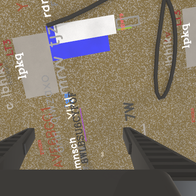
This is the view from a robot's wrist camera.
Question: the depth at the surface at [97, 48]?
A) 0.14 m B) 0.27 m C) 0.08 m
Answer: B)

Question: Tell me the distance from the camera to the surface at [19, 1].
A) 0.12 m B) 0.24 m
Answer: B)

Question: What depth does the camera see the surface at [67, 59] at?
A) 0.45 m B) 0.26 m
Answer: B)

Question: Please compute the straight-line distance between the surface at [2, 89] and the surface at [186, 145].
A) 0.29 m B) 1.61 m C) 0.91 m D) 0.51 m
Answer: A)

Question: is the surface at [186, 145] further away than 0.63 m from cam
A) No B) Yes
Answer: A)

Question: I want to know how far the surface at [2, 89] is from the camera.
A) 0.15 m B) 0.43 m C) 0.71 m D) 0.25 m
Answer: D)

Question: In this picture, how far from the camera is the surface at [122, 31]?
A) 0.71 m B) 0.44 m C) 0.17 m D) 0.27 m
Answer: D)

